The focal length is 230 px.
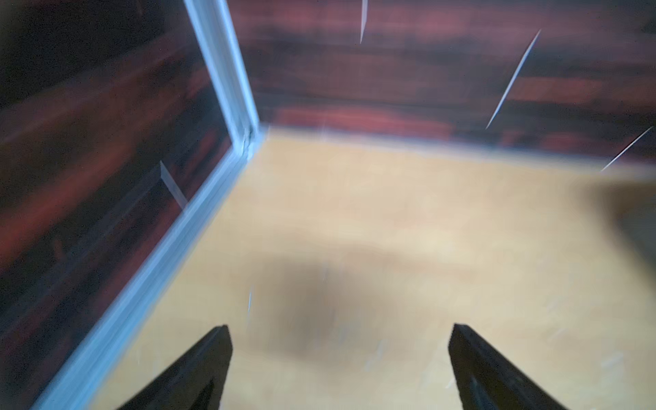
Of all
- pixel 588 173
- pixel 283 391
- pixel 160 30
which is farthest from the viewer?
pixel 588 173

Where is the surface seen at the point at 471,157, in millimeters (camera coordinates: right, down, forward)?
(252, -80, 411)

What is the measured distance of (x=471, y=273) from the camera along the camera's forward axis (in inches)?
10.32

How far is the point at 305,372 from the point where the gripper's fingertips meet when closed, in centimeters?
14.5

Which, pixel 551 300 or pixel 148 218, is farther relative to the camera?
pixel 148 218

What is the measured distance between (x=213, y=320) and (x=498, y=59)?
475 mm

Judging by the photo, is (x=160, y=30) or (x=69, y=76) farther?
(x=160, y=30)

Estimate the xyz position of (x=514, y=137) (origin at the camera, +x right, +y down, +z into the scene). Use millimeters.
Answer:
(310, -106, 386)

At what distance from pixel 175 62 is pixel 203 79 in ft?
0.185

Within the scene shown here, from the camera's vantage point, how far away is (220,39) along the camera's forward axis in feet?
1.167

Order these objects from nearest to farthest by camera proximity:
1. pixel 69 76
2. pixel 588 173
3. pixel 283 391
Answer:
pixel 283 391
pixel 69 76
pixel 588 173

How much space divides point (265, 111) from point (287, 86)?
6.9 cm

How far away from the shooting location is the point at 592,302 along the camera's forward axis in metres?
0.243

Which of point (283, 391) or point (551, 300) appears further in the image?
point (551, 300)

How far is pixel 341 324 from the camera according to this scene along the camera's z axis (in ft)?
0.753

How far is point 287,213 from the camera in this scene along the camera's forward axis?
322 mm

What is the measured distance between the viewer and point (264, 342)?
221 millimetres

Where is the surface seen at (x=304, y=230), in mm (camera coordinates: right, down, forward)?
(-33, 32, 302)

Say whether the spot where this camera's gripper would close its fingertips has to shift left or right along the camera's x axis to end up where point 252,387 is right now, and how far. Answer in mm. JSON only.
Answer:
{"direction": "left", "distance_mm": 68}

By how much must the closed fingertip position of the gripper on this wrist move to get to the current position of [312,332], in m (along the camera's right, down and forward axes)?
(-0.018, 0.067, 0.130)

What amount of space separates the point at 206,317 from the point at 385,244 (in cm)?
21.4

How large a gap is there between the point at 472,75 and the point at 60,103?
498 mm

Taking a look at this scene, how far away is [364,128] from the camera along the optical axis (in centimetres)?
43.0

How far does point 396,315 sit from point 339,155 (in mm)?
267

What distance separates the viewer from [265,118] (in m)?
0.453

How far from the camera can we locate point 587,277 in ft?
0.856

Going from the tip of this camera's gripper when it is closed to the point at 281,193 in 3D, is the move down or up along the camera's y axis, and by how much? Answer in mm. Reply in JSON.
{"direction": "up", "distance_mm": 67}
